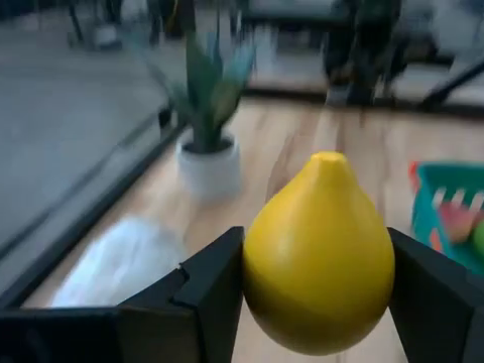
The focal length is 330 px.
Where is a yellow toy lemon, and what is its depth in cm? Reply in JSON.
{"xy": [317, 250], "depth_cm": 8.1}
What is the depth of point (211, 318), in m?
0.070
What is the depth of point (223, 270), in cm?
7.7
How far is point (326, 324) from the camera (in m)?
0.081
